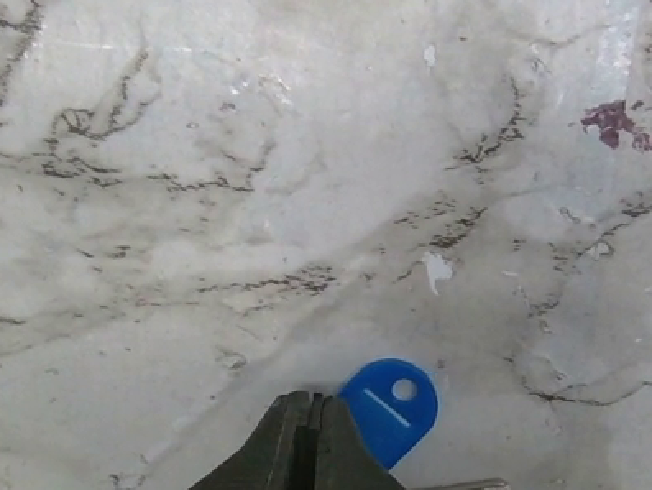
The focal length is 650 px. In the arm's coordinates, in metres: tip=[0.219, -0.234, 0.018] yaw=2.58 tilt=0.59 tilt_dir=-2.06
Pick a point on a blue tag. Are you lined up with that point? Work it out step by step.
Blue tag: at (393, 400)
Going straight down, the gripper lands at: (315, 401)
Gap right in the picture ≈ 0.019 m
Gap up in the picture ≈ 0.001 m
Picture right, in the arm's axes = (cos(yaw), sin(yaw)) = (cos(2.58), sin(2.58)) = (-0.846, 0.533)
Picture up, in the arm's axes = (-sin(yaw), cos(yaw)) = (-0.533, -0.846)
Move = gap right × picture right + gap up × picture up = 0.019 × (-0.846, 0.533) + 0.001 × (-0.533, -0.846) = (-0.017, 0.009) m
Target = tip + move = (0.219, -0.234) + (-0.017, 0.009) = (0.202, -0.225) m
Distance to move = √((-0.017)² + 0.009²) = 0.019 m
Lined up (within 0.02 m)? 0.019 < 0.02, so yes
